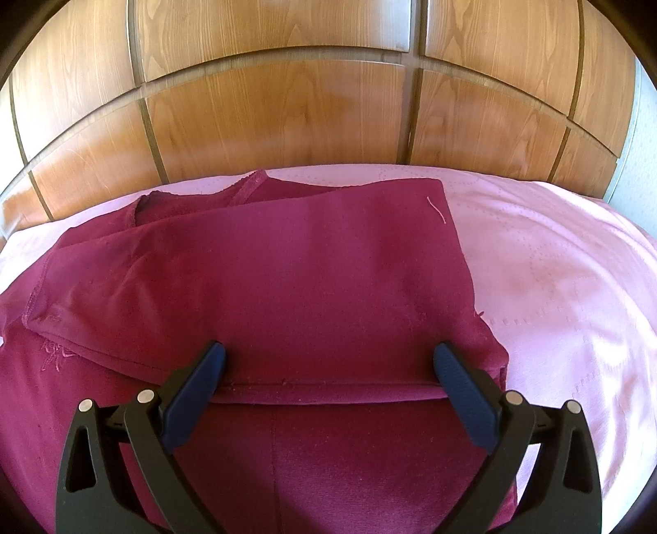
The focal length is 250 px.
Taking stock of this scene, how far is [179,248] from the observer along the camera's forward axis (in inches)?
5.90

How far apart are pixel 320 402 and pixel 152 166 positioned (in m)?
0.405

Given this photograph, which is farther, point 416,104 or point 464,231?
point 416,104

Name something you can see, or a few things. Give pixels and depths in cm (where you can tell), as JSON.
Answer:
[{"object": "pink bedspread", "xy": [554, 287]}, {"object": "glossy wooden panelled headboard", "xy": [287, 102], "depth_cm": 27.4}]

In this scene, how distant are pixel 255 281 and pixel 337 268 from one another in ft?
0.148

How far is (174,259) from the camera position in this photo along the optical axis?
0.145 m

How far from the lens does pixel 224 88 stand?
0.243 metres

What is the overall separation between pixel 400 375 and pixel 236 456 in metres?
0.079

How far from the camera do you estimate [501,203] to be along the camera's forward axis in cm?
25.4

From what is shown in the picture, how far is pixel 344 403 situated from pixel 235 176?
305 millimetres

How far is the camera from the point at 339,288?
0.423 feet

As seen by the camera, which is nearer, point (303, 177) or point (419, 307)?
point (419, 307)

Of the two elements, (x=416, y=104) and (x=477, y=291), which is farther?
(x=416, y=104)

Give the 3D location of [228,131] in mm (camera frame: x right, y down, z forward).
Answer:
(-136, -196, 290)

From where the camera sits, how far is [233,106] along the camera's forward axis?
264 millimetres

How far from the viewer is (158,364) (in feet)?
0.338

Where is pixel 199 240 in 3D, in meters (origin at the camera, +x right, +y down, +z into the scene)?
(-0.085, -0.022, 0.152)

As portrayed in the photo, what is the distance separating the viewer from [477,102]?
0.279m
